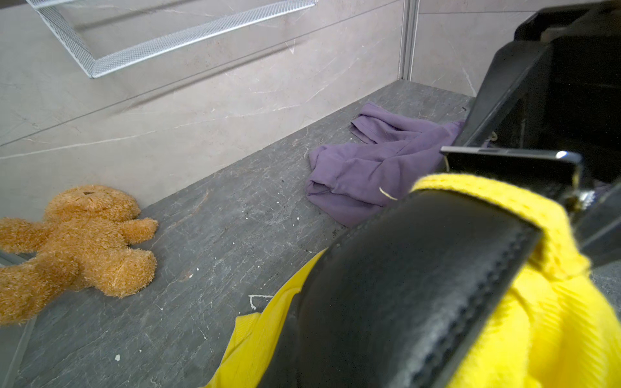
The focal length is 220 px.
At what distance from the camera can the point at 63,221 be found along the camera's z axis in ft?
1.352

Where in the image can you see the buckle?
(513, 164)

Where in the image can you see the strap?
(403, 285)

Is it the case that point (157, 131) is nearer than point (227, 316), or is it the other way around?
point (227, 316)

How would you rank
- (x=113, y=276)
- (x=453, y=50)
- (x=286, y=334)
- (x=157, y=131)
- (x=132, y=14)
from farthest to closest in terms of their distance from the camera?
(x=453, y=50), (x=157, y=131), (x=132, y=14), (x=113, y=276), (x=286, y=334)

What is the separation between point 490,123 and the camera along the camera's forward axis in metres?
0.102

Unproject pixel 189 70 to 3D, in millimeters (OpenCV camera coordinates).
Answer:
(-274, -243, 492)

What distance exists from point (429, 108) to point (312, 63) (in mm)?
363

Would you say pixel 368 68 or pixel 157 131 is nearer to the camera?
pixel 157 131

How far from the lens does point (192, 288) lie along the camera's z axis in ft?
1.226

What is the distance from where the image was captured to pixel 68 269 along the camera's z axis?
0.346 metres

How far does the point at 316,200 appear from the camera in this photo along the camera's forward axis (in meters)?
0.439

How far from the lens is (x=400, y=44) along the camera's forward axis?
30.50 inches

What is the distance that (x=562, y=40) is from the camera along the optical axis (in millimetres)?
96

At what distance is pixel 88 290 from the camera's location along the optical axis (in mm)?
411

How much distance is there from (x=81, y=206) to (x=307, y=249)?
44.5 cm

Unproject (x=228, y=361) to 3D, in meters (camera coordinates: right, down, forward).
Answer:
(-0.095, 0.191, 0.251)

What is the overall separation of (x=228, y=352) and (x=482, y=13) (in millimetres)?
910

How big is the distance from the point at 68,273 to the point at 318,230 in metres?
0.409
